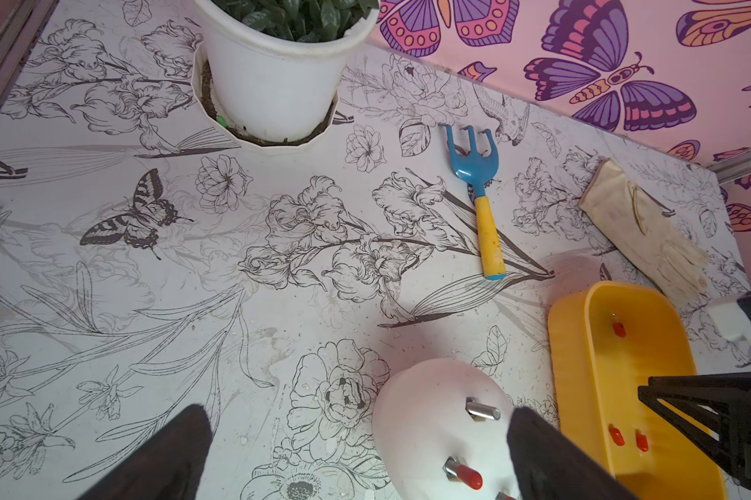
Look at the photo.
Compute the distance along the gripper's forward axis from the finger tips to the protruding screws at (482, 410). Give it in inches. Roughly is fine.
Looks like 3 in.

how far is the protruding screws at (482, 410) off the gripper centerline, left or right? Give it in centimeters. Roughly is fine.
9 cm right, more or less.

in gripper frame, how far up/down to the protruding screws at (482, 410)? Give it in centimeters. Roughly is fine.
You'd move 11 cm down.

